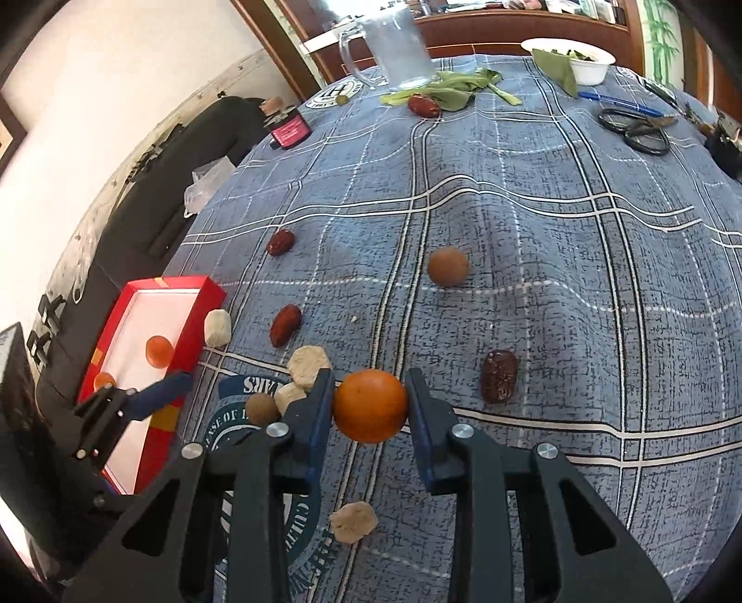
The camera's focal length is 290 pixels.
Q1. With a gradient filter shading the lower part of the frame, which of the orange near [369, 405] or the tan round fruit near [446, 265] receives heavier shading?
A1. the orange

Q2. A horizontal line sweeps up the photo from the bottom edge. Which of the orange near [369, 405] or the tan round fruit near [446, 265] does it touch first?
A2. the orange

